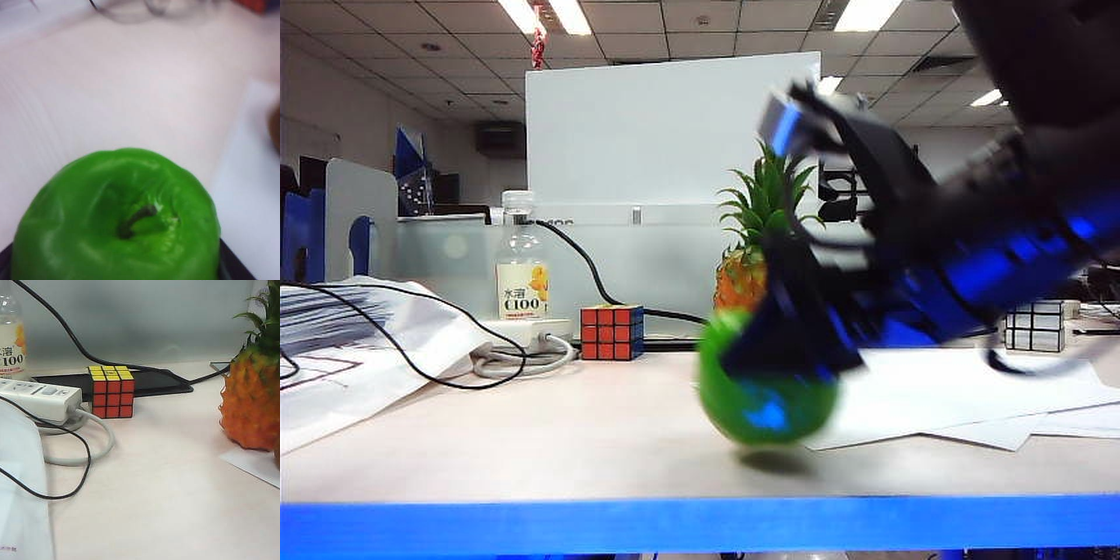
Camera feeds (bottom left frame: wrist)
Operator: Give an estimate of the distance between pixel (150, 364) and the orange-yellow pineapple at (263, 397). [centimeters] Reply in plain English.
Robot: The straight-line distance between pixel (150, 364) and the orange-yellow pineapple at (263, 397) is 36 centimeters.
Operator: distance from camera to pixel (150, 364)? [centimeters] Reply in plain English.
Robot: Measured from the camera, pixel (150, 364) is 75 centimeters away.
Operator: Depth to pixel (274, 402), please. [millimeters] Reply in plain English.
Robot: The z-distance from the camera to pixel (274, 402) is 426 millimeters.
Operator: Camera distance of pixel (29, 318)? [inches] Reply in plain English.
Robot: In this image, the depth of pixel (29, 318) is roughly 25 inches.
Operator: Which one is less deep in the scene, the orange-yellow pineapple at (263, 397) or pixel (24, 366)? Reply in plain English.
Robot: Of the orange-yellow pineapple at (263, 397) and pixel (24, 366), the one in front from the camera's view is the orange-yellow pineapple at (263, 397).
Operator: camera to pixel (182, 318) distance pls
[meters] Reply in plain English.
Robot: Pixel (182, 318) appears at a camera distance of 0.73 meters.
